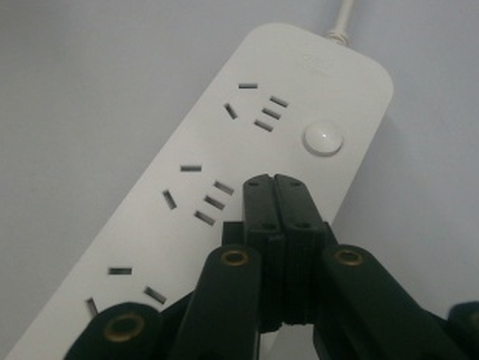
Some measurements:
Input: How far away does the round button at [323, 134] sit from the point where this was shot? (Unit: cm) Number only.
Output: 12.7
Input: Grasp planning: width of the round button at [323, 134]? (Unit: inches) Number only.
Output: 0.6
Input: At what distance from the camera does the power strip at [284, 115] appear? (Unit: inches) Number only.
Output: 5.2
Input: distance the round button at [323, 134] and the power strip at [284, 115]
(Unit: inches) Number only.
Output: 0.7
